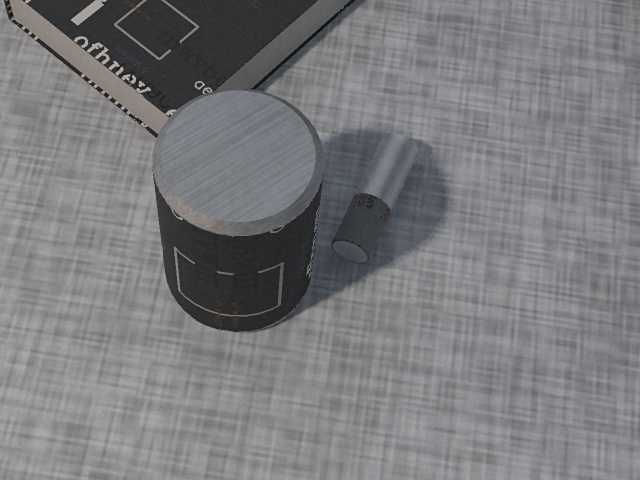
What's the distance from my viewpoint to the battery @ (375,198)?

approximately 24.2 inches

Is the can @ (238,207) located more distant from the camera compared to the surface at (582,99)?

no

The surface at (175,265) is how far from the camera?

approximately 22.0 inches

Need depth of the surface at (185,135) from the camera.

approximately 20.5 inches

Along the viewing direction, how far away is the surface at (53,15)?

approximately 25.2 inches

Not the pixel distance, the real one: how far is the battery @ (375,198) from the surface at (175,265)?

approximately 4.5 inches

